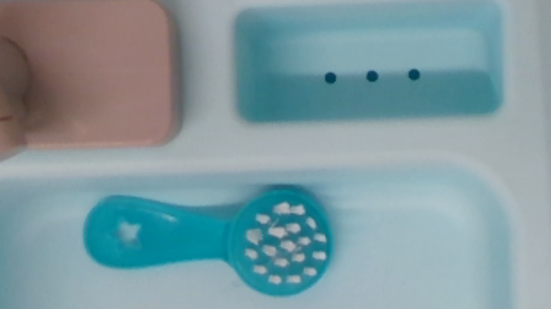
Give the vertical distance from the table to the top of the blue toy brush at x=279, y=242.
2.6 inches
